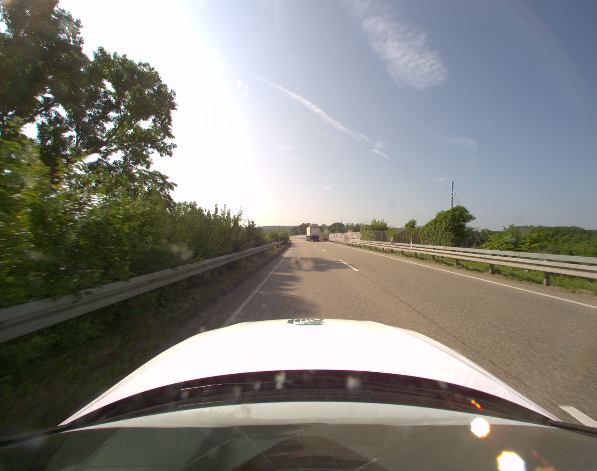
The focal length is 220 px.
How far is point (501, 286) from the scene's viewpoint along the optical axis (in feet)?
21.2

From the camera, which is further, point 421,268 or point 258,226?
point 258,226

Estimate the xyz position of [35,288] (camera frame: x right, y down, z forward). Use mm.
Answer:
(-2657, 538, 2218)

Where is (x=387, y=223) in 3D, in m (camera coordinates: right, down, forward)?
(13.26, -1.62, 35.10)

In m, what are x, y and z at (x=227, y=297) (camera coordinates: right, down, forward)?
(-1.96, 1.62, 5.80)

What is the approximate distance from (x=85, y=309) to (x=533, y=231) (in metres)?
17.9

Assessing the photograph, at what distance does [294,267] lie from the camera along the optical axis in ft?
36.5

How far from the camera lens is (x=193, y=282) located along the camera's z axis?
18.2 feet

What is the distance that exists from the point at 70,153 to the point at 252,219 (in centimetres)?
1179

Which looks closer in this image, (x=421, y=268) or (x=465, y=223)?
(x=421, y=268)

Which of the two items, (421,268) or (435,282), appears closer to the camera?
(435,282)

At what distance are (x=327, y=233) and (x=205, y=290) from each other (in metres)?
69.6

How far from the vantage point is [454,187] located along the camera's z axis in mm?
16643

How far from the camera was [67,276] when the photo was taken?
261 centimetres

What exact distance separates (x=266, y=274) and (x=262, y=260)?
3.25 m

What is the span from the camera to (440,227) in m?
17.1

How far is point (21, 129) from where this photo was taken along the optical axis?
2345 millimetres

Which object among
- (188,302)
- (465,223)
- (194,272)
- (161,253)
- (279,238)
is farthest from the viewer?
(279,238)

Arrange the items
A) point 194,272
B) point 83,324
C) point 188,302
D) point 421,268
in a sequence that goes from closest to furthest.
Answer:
point 83,324 < point 188,302 < point 194,272 < point 421,268

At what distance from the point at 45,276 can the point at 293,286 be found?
17.1ft

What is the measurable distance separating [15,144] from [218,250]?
15.9 ft

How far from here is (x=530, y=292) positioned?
19.0 feet

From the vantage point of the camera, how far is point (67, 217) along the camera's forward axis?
289cm
